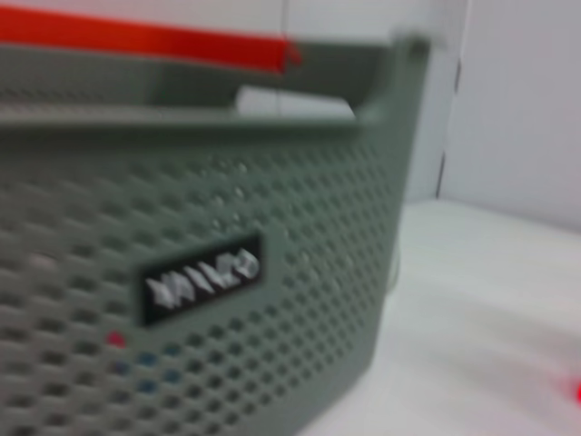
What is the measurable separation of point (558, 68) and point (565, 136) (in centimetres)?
9.2

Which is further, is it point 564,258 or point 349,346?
point 564,258

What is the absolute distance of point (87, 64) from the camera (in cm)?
40.1

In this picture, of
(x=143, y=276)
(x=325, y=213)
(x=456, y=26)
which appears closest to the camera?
(x=143, y=276)

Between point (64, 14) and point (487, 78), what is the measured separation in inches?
24.62

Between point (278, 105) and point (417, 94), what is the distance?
1.005 feet

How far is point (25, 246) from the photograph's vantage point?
14.6 cm

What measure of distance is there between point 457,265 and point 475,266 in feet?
0.06

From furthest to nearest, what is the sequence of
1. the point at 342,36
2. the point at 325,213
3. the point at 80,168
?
the point at 342,36 → the point at 325,213 → the point at 80,168

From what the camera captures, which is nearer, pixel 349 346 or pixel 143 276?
pixel 143 276

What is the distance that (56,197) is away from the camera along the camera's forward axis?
0.15 metres

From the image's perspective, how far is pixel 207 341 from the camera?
20.4 cm

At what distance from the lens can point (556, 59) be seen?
75.5 cm

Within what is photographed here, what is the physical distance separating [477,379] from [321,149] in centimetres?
21.5

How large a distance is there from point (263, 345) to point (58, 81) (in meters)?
0.26

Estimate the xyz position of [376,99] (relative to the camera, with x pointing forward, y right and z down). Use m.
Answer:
(0.248, 0.041, -0.055)

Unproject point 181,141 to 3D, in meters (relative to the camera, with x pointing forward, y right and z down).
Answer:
(0.170, -0.032, -0.025)

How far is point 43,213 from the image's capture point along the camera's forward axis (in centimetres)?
14.7

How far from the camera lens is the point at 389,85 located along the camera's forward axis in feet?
0.81

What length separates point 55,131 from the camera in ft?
0.45

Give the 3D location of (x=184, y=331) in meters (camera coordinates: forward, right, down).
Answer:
(0.194, -0.035, 0.038)

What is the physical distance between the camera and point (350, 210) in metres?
0.26

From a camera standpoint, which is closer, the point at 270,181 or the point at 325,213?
the point at 270,181
